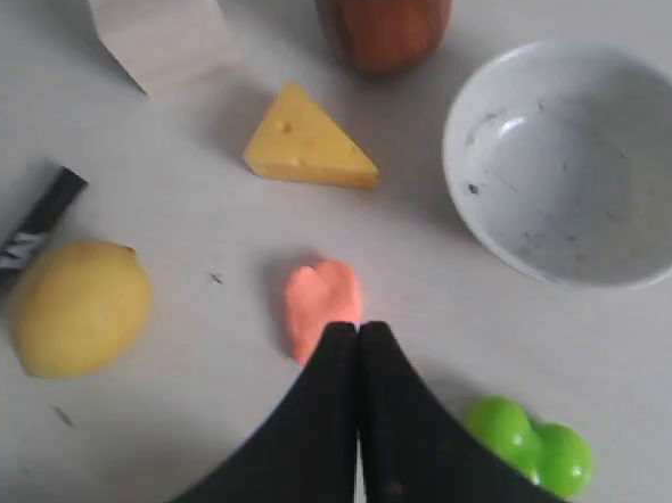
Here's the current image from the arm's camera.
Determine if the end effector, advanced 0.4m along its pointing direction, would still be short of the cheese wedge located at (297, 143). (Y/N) N
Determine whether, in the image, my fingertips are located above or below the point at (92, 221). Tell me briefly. In the image, the fingertips are below the point at (92, 221).
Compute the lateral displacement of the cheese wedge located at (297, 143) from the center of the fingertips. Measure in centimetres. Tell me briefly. Taken left-right from the claw, the cheese wedge located at (297, 143) is located 3cm left.
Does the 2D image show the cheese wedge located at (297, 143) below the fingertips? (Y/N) N.
